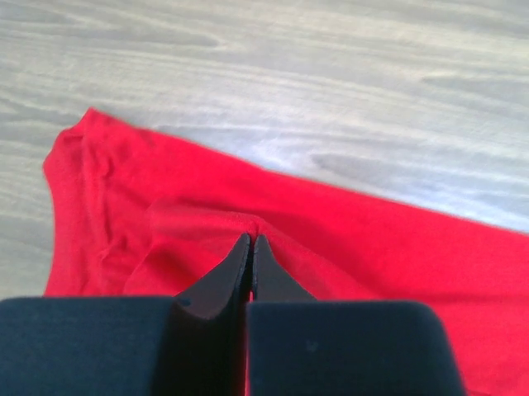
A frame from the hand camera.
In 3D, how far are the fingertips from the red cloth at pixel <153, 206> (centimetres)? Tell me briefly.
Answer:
11.7 cm from the fingertips.
